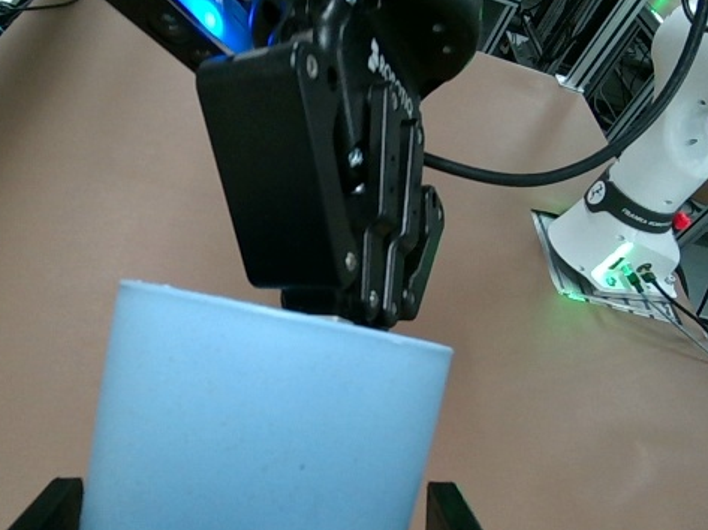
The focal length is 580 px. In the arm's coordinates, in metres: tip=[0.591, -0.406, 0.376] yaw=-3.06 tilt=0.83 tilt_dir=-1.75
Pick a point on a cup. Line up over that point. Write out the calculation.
Cup: at (259, 473)
Going straight down, the gripper lands at: (257, 490)
Offset right in the image ≈ -0.009 m
Offset up in the image ≈ -0.012 m (as if seen from straight overhead; perspective puts the point's pixel above the landing spot)
Image right, in the arm's axes = (cos(yaw), sin(yaw)) = (cos(-3.06), sin(-3.06)) = (-0.997, -0.082)
Image up, in the arm's axes = (-sin(yaw), cos(yaw)) = (0.082, -0.997)
Move = offset right × image right + offset up × image up = -0.009 × (-0.997, -0.082) + (-0.012) × (0.082, -0.997) = (0.008, 0.013) m
New position = tip + move = (0.591, -0.406) + (0.008, 0.013) = (0.599, -0.393) m
Length of the move = √(0.008² + 0.013²) = 0.015 m
Lined up already (within 0.02 m)? 0.015 < 0.02, so yes
